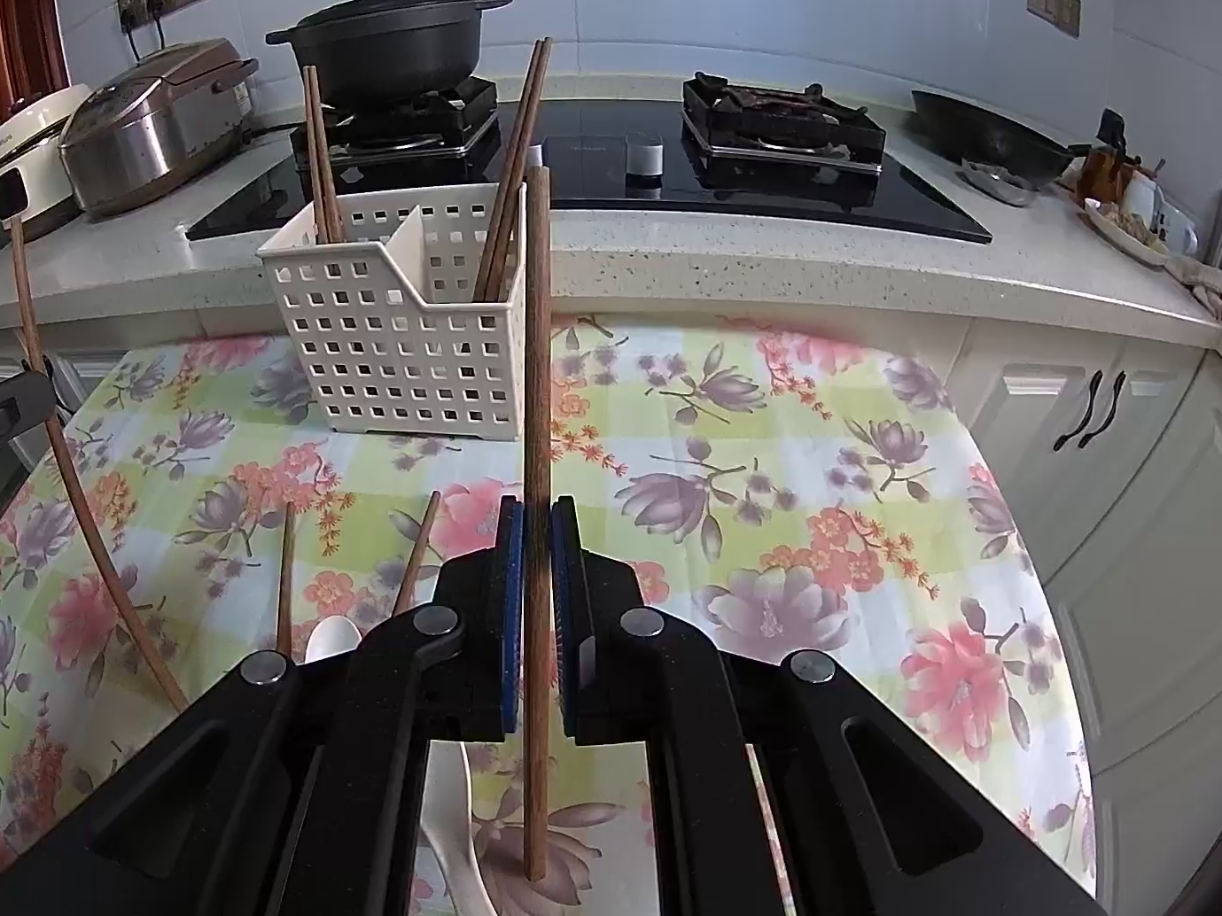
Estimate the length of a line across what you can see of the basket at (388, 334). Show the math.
True span ≈ 16.2 cm
Edge pixels: (390, 190), (390, 431)
Span in pixels = 431 - 190 = 241 px
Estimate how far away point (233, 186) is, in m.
0.599
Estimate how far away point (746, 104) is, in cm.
49.6
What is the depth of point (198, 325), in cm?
47.8
